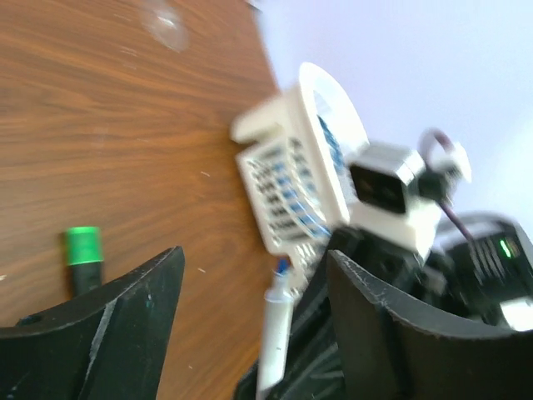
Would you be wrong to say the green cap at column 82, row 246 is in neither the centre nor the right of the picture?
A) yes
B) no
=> B)
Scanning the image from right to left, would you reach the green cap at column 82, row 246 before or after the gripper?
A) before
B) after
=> B)
